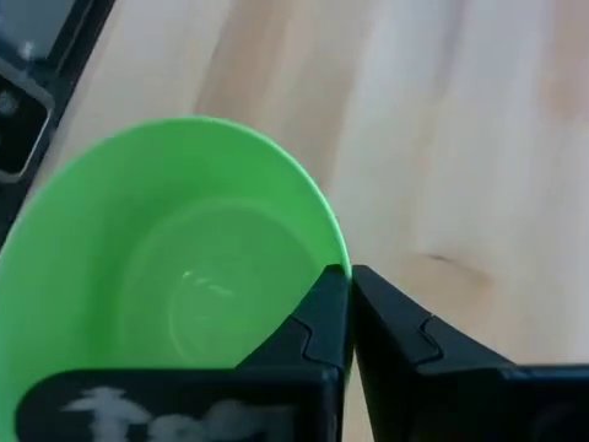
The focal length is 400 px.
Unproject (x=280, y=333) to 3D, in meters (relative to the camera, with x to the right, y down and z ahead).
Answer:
(-0.002, 0.019, 0.069)

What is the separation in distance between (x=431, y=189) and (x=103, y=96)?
168mm

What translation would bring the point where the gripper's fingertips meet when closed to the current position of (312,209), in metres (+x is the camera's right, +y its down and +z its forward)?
(-0.012, -0.022, 0.011)

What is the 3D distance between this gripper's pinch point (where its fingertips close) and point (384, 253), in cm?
7.8

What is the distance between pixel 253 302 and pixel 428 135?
118mm

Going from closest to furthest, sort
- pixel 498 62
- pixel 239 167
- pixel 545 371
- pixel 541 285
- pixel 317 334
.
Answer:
pixel 545 371, pixel 317 334, pixel 239 167, pixel 541 285, pixel 498 62

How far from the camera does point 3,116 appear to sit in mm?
171

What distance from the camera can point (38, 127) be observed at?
0.615ft

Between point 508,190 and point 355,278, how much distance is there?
13.0 centimetres

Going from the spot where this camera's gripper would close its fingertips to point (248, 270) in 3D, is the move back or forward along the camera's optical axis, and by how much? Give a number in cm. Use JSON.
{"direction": "forward", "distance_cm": 3.8}

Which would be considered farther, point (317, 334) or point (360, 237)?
point (360, 237)

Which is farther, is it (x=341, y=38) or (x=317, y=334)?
(x=341, y=38)

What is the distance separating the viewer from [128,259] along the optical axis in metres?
0.153

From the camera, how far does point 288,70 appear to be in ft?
0.667

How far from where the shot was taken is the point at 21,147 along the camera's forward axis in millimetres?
182

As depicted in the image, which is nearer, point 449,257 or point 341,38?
point 449,257

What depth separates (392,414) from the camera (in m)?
0.070

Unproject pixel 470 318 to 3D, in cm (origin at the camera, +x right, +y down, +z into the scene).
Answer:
(7.9, 4.4, 17.5)

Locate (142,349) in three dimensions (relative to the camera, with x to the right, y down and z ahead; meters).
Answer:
(-0.056, 0.047, 0.151)

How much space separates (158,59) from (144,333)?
137 mm

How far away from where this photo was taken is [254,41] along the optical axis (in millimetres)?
208

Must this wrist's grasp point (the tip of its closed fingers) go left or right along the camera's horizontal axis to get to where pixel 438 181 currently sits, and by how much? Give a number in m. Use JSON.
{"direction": "right", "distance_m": 0.052}

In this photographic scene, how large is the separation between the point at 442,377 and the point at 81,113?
0.688ft

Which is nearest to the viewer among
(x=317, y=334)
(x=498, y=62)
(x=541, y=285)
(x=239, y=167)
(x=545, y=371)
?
(x=545, y=371)

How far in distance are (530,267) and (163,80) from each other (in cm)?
20.0

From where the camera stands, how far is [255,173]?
0.133 m

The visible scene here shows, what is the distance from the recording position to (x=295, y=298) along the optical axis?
140mm
